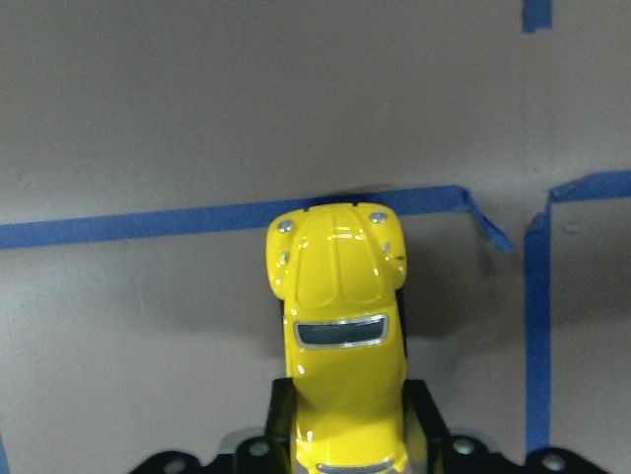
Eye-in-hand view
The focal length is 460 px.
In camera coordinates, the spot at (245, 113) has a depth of 173 mm.
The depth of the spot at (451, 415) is 193 mm.
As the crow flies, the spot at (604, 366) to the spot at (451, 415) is 65 mm.
